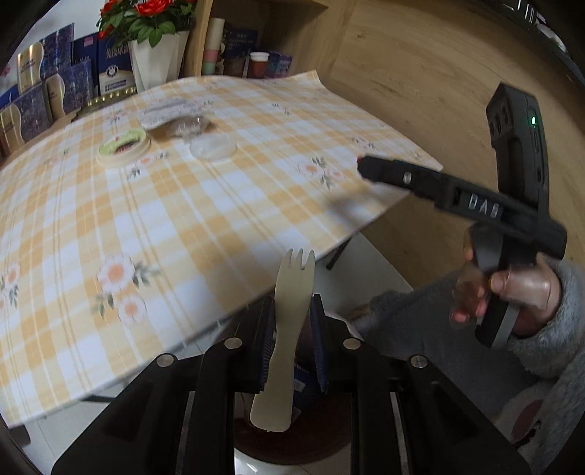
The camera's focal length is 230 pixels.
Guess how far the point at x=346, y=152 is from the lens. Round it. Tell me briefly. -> Roughly 36 centimetres from the viewpoint.
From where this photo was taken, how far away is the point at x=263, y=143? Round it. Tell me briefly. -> 32 centimetres, roughly.
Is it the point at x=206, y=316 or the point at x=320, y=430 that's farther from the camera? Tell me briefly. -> The more distant is the point at x=320, y=430.
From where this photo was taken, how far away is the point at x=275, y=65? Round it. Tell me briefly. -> 66 centimetres or so.
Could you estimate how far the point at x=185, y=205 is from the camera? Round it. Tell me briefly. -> It's about 21 centimetres away.
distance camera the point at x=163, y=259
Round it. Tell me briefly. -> About 17 centimetres from the camera.
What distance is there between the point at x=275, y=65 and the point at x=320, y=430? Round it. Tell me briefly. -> Close to 107 centimetres.
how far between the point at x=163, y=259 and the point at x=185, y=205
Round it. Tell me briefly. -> Somewhere around 7 centimetres.
